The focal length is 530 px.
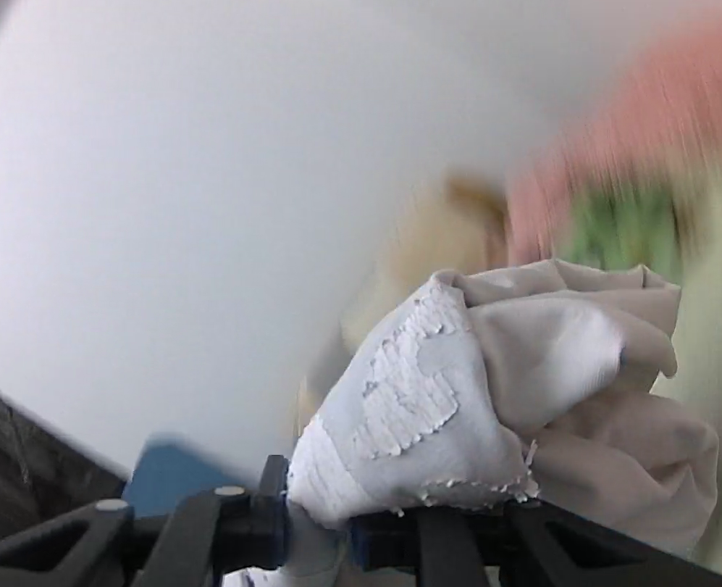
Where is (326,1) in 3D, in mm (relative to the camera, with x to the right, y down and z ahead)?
(-72, -762, 1256)

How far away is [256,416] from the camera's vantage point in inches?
59.49

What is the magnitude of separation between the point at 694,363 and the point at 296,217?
1181 millimetres

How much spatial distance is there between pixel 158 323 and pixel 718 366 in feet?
4.640

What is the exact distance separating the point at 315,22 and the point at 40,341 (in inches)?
48.51

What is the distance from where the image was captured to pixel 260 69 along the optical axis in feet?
4.246

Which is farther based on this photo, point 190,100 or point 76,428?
point 76,428

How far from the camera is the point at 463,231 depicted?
3.830 feet

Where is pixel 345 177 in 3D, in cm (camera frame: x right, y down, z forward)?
(-3.6, -29.6, 135.7)

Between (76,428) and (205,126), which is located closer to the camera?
(205,126)

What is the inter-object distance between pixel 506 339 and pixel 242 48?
4.553 ft

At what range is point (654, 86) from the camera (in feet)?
1.189

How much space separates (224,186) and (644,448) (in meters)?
1.360

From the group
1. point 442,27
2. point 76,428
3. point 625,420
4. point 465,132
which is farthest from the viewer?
point 76,428

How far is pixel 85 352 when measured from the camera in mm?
1459

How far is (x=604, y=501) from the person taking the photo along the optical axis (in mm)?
97

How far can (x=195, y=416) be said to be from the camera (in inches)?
59.52

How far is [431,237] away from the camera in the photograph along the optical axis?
47.32 inches

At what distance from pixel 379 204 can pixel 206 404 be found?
0.751 m

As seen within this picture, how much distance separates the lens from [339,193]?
1.365 m

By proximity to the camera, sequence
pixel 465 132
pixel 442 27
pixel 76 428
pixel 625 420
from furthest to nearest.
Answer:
pixel 76 428, pixel 465 132, pixel 442 27, pixel 625 420

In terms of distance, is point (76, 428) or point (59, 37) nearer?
point (59, 37)

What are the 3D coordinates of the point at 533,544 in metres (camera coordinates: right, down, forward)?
(0.027, 0.038, 0.073)
